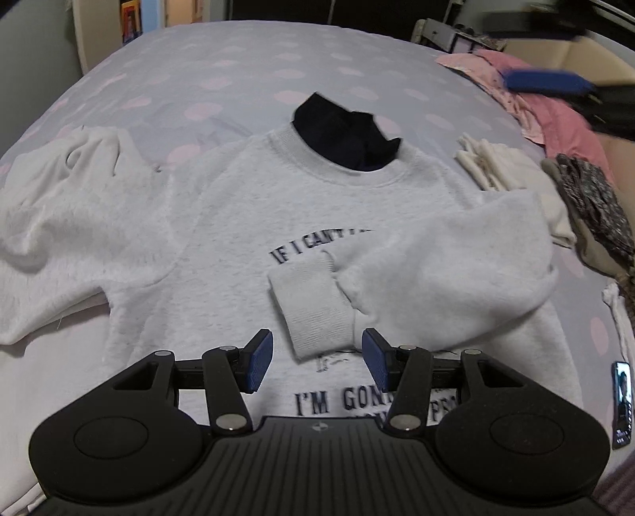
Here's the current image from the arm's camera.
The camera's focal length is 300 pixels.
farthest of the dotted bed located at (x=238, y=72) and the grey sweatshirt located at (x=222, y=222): The dotted bed.
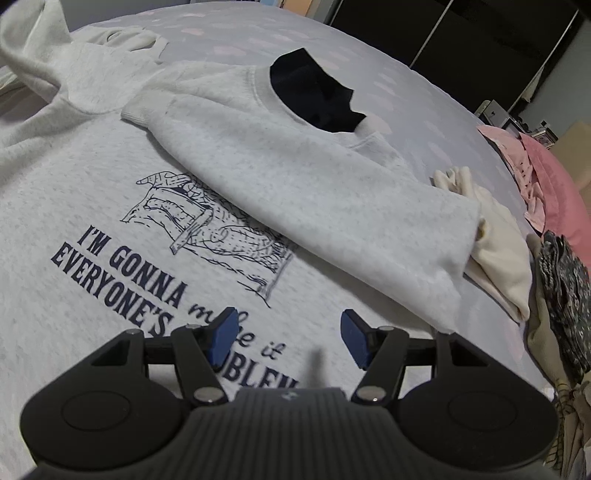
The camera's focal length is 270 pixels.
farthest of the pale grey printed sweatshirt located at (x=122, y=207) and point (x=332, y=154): Point (x=332, y=154).
